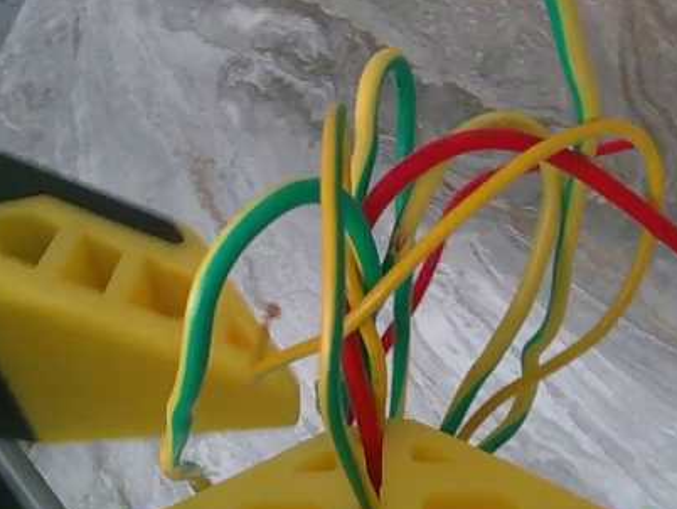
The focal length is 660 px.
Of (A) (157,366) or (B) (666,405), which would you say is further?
(B) (666,405)

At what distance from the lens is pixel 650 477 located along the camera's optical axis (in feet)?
0.745

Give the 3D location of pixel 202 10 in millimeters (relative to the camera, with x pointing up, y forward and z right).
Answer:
(162, 429, -90)

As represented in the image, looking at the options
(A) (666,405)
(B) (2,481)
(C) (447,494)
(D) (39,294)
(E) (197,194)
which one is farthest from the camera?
(B) (2,481)

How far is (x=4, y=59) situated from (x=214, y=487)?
2.002 feet

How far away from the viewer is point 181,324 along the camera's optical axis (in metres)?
0.112

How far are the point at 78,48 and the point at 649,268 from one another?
0.450 m

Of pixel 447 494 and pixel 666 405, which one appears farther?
pixel 666 405

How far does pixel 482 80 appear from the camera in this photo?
29.7 cm

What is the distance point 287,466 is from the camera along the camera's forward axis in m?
0.080

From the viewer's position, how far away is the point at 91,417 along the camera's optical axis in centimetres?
13.0

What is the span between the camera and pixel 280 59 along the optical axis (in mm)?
377

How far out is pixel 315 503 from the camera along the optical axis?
0.073 metres

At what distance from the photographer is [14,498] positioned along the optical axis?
42.1cm

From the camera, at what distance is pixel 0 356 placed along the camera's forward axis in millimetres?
120

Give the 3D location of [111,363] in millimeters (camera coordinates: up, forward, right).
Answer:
(-18, 115, -39)

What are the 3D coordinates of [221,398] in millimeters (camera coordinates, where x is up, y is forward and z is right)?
(-25, 118, -20)

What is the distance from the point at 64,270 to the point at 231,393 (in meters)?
0.035

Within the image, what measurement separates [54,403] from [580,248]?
199 mm

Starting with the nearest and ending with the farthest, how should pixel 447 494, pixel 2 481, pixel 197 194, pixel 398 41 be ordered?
pixel 447 494 → pixel 398 41 → pixel 197 194 → pixel 2 481

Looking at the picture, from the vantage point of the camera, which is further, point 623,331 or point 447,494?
point 623,331

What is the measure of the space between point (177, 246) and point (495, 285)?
7.12 inches

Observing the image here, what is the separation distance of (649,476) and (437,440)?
0.180 metres
